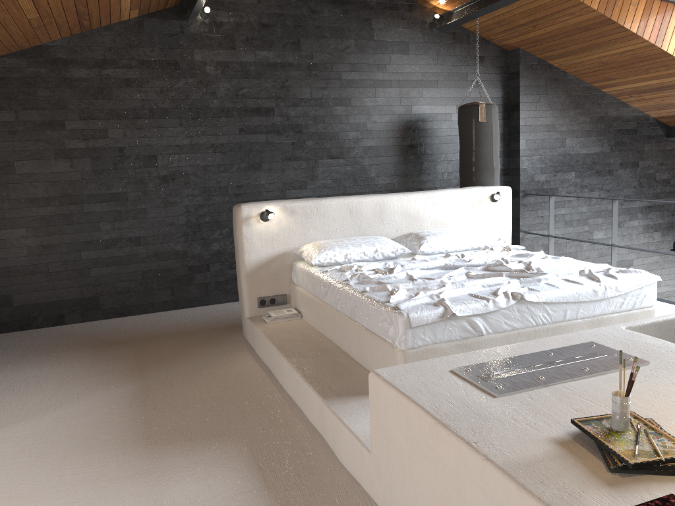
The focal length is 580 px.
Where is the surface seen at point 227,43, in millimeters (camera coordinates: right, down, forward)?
(-1096, -2066, 5804)

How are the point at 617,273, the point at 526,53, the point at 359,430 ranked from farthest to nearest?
the point at 526,53
the point at 617,273
the point at 359,430

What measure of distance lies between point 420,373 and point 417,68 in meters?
5.07

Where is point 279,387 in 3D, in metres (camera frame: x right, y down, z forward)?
(-0.37, 0.87, 3.76)

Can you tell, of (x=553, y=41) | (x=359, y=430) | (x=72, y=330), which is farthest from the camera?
(x=553, y=41)

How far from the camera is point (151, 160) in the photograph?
5671 millimetres

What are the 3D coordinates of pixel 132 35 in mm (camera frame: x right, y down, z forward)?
(-1914, -2026, 5467)

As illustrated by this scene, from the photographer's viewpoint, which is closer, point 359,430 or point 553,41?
point 359,430

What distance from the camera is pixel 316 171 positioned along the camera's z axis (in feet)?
20.8

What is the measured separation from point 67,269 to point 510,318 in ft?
13.7

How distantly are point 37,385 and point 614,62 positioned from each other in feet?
21.2

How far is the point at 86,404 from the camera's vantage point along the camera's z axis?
363 centimetres

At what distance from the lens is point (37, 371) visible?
428 cm

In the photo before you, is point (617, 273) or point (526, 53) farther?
point (526, 53)

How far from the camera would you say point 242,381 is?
388 cm

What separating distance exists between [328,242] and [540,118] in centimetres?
392

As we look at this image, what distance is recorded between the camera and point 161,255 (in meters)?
5.82

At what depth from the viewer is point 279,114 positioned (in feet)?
20.0

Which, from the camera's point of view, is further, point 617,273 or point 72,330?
point 72,330

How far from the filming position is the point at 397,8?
6.45m

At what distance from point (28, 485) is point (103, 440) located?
0.46 meters

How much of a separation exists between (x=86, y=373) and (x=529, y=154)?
5473 millimetres

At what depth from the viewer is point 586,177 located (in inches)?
294
